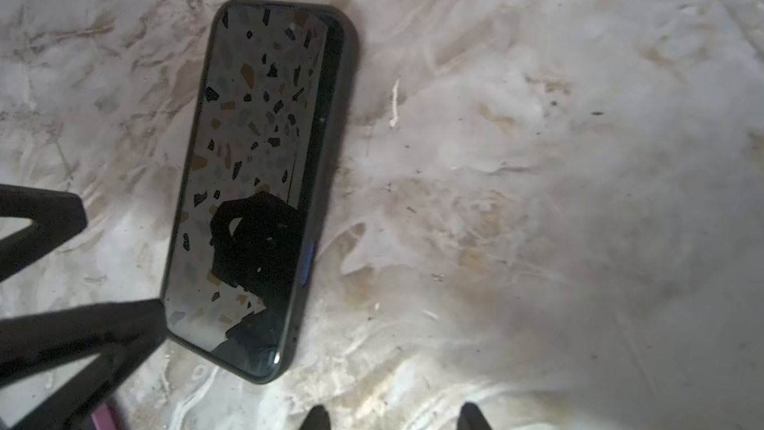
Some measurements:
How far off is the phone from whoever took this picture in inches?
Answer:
6.4 inches
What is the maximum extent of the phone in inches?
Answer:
5.9 inches
